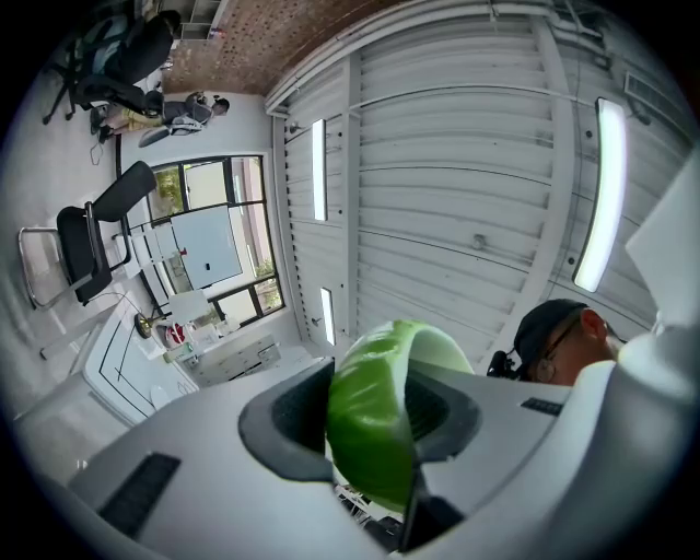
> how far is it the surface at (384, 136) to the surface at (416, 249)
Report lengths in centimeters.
121.9 cm
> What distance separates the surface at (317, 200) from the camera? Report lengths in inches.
71.2 in
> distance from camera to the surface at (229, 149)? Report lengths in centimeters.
192.8 cm
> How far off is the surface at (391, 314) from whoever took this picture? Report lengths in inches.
83.5 in
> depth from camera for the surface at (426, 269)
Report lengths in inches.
62.7 in
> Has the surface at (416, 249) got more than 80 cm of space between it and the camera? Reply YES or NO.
YES
